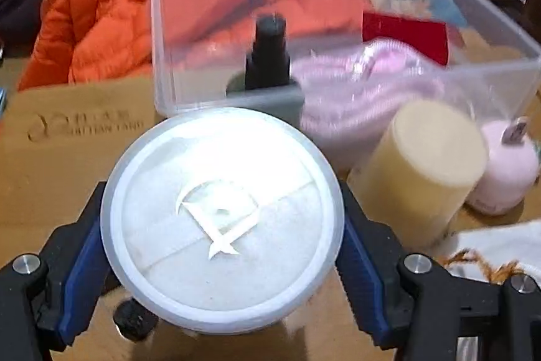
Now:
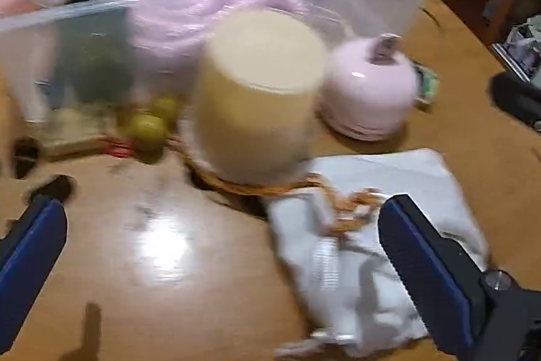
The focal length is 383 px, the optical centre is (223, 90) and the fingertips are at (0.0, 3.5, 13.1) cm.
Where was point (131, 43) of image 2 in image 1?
[300, 124]
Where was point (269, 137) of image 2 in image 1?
[434, 219]
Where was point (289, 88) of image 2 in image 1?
[462, 179]
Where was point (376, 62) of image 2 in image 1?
[507, 143]
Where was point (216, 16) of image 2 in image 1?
[370, 98]
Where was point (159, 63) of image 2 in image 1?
[321, 142]
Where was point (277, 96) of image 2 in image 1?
[454, 187]
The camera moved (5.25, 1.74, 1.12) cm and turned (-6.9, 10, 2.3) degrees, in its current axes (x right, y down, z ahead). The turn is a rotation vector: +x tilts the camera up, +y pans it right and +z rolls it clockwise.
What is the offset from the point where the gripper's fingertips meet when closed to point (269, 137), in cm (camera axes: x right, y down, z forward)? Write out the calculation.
In image 1: (434, 219)
Lens distortion: too large to triangulate
Estimated depth ≈ 16.2 cm
Right of the camera = (x − centre x) × depth ÷ focal length = (269 − 223) × 16.2 ÷ 383 = 1.9 cm
Down from the camera = (y − centre y) × depth ÷ focal length = (137 − 90) × 16.2 ÷ 383 = 2.0 cm
Offset = (right, down, depth) − fingertips = (1.9, 2.0, 16.2) − (0.0, 3.5, 13.1) = (1.9, -1.5, 3.1) cm
Between the fingers? no
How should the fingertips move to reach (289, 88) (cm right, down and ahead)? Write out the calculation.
In image 1: (462, 179)
Lens distortion: too large to triangulate
Estimated depth ≈ 14.6 cm
Right of the camera = (x − centre x) × depth ÷ focal length = (289 − 223) × 14.6 ÷ 383 = 2.5 cm
Down from the camera = (y − centre y) × depth ÷ focal length = (88 − 90) × 14.6 ÷ 383 = -0.1 cm
Offset = (right, down, depth) − fingertips = (2.5, -0.1, 14.6) − (0.0, 3.5, 13.1) = (2.5, -3.6, 1.5) cm
Between the fingers? no
